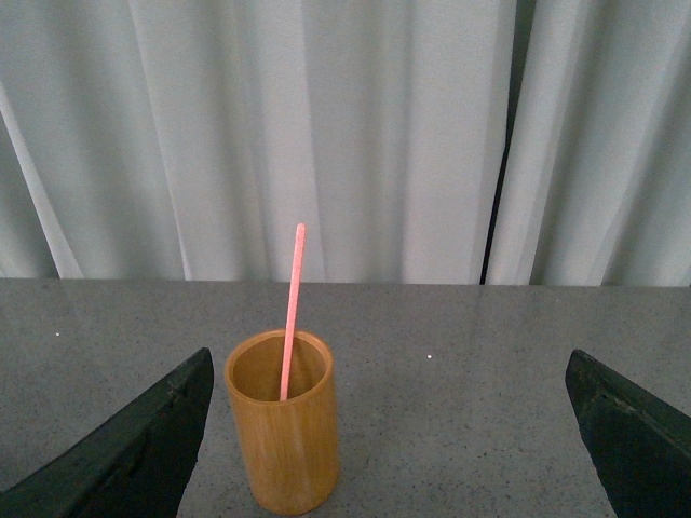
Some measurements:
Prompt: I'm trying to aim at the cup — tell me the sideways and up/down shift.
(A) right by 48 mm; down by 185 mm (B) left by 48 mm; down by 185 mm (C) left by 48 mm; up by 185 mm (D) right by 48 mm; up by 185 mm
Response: (B)

